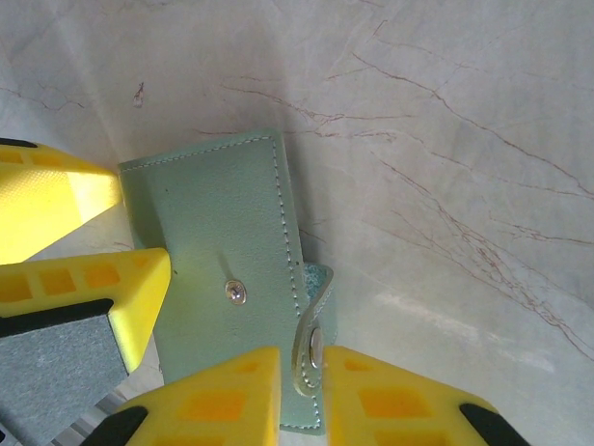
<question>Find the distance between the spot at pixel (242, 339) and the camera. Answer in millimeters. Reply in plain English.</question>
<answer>The camera sees the spot at pixel (242, 339) at a depth of 133 mm.</answer>
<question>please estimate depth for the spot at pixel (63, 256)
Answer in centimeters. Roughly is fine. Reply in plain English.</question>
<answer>The camera is separated from the spot at pixel (63, 256) by 21 cm.</answer>
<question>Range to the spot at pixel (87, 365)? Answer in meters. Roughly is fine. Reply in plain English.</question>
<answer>The depth of the spot at pixel (87, 365) is 0.11 m.</answer>
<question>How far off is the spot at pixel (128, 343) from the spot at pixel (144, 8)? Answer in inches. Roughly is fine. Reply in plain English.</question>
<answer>The straight-line distance between the spot at pixel (144, 8) and the spot at pixel (128, 343) is 5 in.</answer>
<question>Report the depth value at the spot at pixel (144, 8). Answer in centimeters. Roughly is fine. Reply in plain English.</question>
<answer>The spot at pixel (144, 8) sits 15 cm from the camera.</answer>
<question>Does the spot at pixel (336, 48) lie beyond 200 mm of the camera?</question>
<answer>no</answer>
